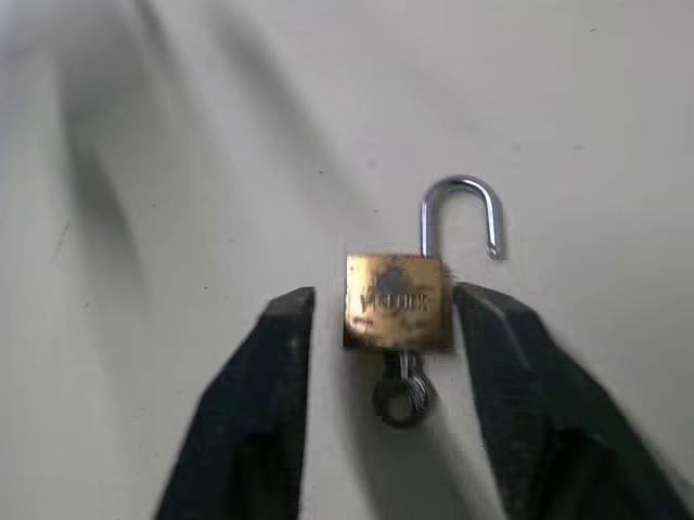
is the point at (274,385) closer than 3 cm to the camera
no
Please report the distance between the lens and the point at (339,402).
about 10.7 cm
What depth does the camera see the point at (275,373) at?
about 6.7 cm
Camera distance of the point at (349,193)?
about 12.6 cm
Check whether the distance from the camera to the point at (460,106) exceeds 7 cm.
yes
